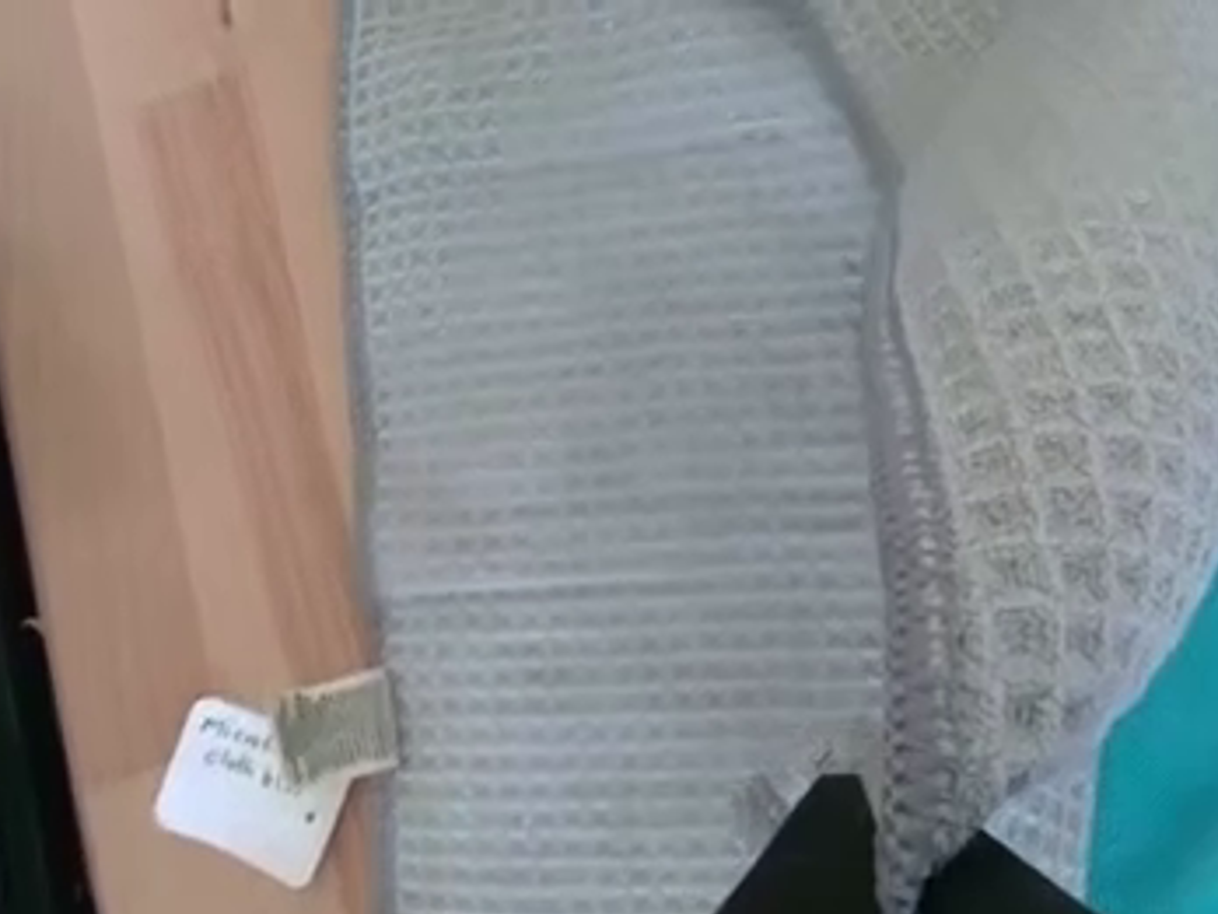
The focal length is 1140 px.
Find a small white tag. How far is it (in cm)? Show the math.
Position in the image: (236, 807)
Edges: (227, 848), (275, 743)
Size in pixels = √((275 - 227)² + (848 - 743)²) = 115 px
Actual size ≈ 2.9 cm
Depth = focal length × actual size / size in pixels = 1140 × 2.9 / 115 = 28.7 cm
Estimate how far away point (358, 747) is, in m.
0.28
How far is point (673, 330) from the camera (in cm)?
27.1
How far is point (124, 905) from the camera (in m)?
0.29
